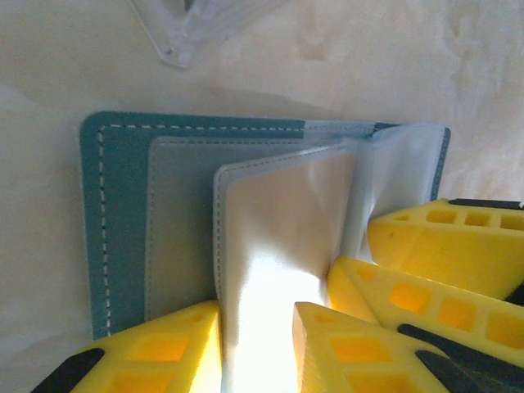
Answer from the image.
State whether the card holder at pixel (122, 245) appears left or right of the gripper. left
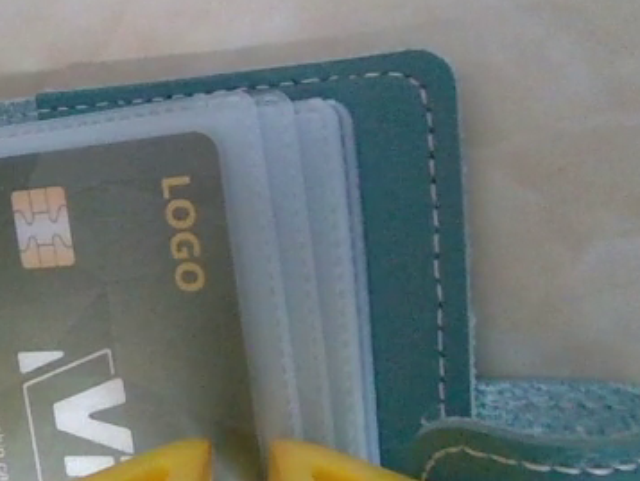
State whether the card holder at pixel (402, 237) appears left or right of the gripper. right
